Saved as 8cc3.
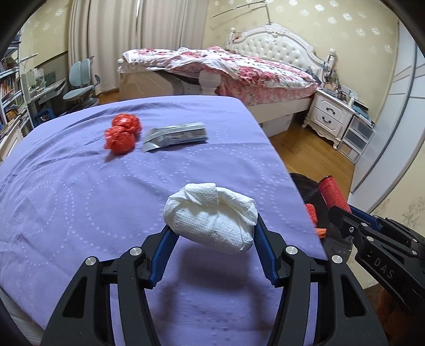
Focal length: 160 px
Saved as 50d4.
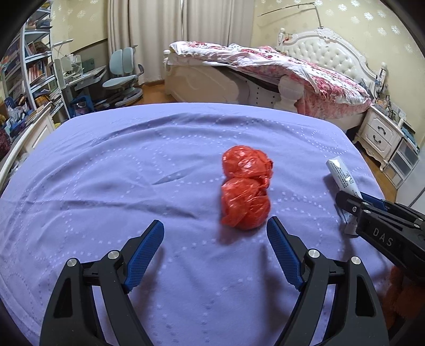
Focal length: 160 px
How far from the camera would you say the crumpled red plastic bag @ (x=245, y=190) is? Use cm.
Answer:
12.0 centimeters
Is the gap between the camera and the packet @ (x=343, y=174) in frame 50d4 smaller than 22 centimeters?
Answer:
Yes
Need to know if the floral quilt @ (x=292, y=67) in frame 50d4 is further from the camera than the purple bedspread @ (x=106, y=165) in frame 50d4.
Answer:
Yes
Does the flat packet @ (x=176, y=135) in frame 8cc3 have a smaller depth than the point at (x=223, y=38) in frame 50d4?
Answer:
Yes
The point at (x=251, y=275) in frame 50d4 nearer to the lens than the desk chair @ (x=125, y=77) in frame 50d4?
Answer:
Yes
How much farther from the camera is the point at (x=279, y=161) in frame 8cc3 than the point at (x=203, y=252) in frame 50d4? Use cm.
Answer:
11.0 centimeters
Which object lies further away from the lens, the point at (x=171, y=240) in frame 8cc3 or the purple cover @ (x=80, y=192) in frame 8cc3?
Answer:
The purple cover @ (x=80, y=192) in frame 8cc3
